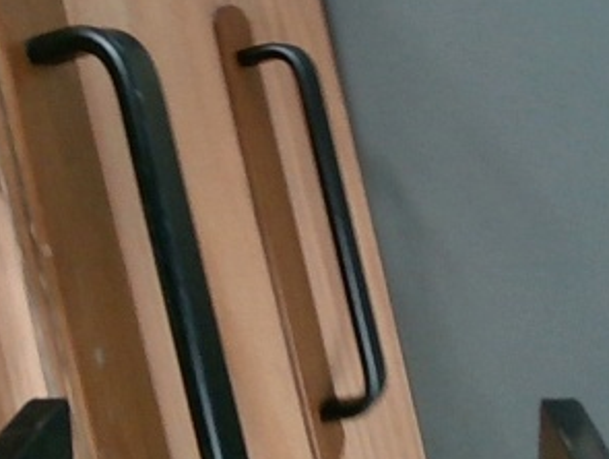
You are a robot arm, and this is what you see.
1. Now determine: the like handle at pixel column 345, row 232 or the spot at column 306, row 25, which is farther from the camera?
spot at column 306, row 25
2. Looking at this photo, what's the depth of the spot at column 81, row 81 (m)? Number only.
0.226
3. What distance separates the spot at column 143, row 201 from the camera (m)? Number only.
0.212
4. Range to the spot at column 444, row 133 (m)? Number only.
0.449
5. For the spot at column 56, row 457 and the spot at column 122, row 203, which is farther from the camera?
spot at column 122, row 203
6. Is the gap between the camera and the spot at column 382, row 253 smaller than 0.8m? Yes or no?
yes
